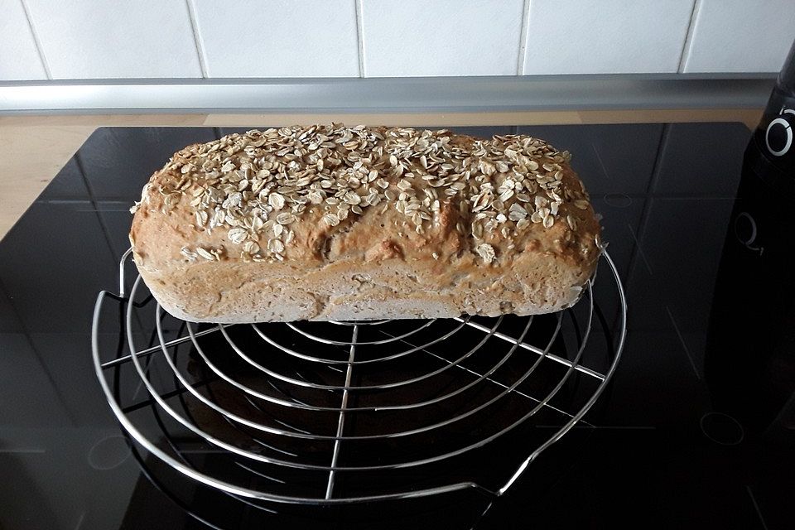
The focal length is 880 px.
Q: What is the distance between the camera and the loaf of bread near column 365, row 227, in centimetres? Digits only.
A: 52.5
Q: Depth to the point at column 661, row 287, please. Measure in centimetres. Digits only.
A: 61.5
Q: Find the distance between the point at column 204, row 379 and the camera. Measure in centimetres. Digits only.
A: 55.6
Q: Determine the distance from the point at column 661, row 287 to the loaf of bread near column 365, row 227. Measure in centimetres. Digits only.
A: 22.5
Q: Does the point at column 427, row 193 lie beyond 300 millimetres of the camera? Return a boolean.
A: true
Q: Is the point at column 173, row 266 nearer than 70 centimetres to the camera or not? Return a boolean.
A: true
